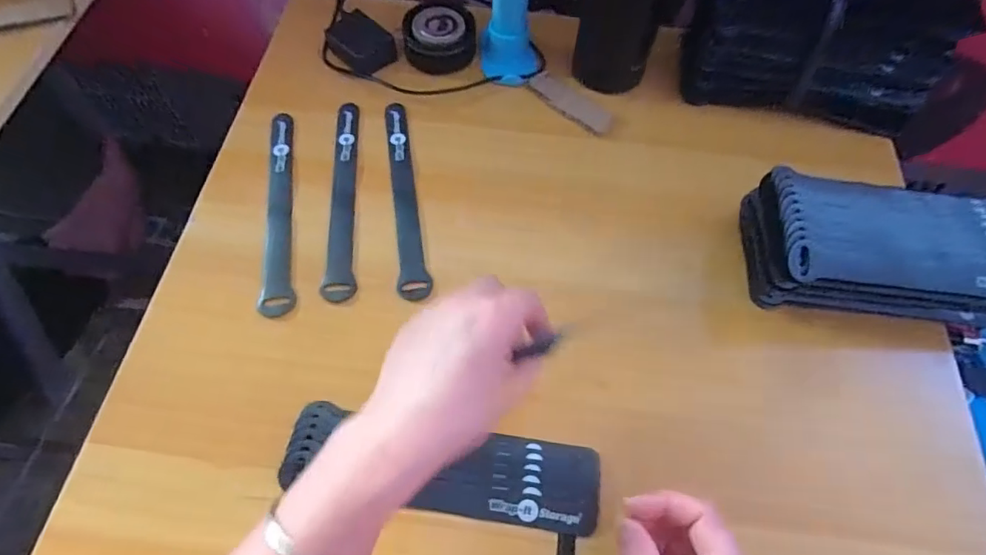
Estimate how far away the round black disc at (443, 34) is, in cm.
53.3
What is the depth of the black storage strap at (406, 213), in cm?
45.3
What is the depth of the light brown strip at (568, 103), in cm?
51.4
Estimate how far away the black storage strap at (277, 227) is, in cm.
44.3
